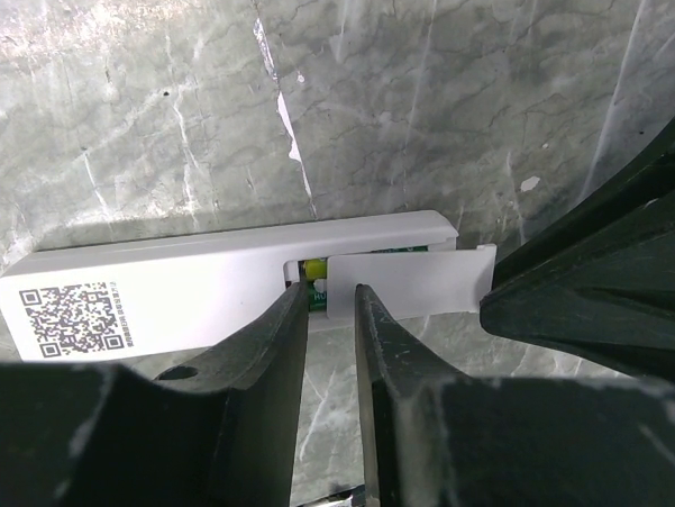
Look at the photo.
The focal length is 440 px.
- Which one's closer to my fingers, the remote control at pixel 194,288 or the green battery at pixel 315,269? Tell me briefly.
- That would be the green battery.
